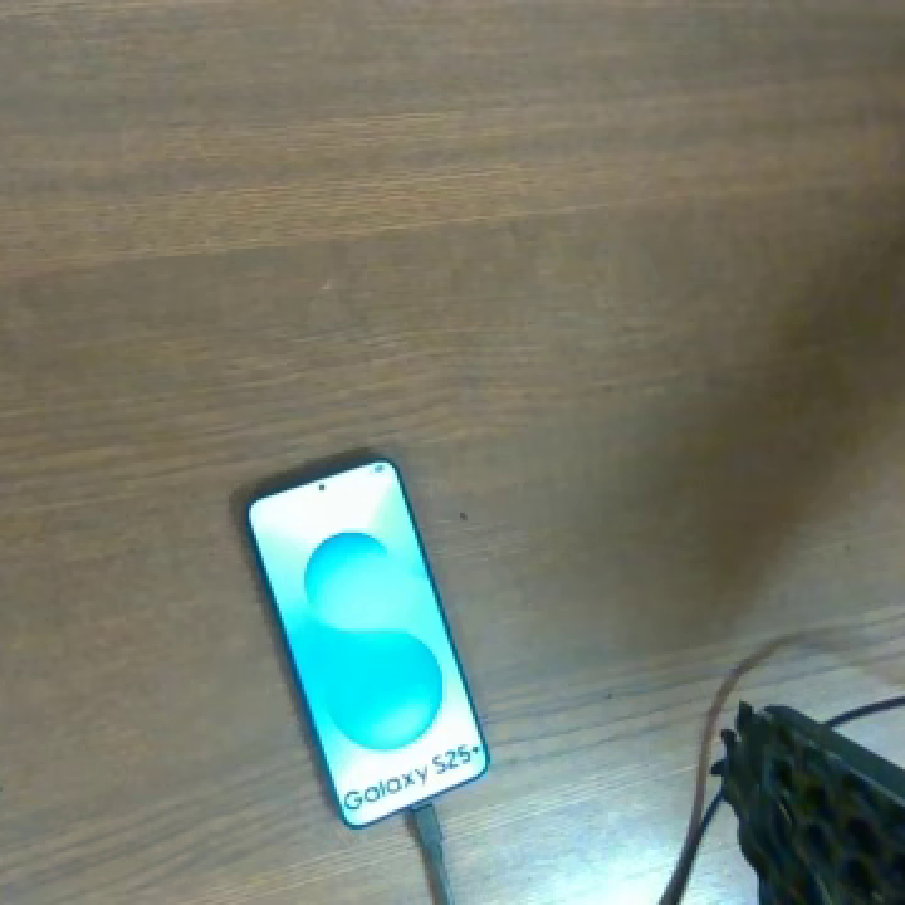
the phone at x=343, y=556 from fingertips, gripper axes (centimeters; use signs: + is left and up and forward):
[+1.2, -13.5, +24.5]
